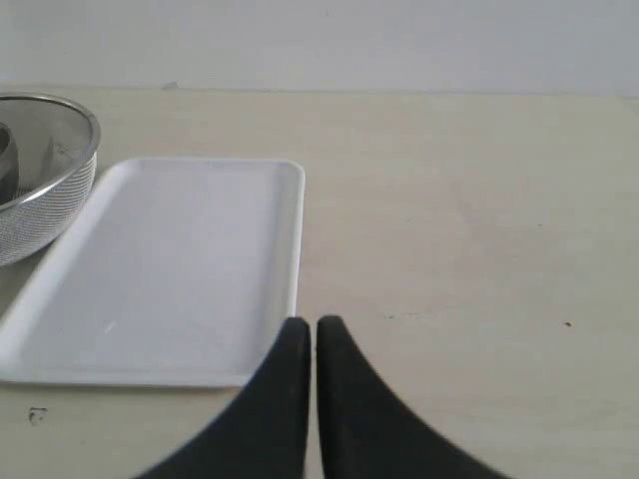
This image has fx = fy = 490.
Q1. What distance is there between the spot at pixel (456, 359) and the spot at pixel (135, 137), in meters?
A1. 0.419 m

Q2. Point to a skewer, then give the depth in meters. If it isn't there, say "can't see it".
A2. can't see it

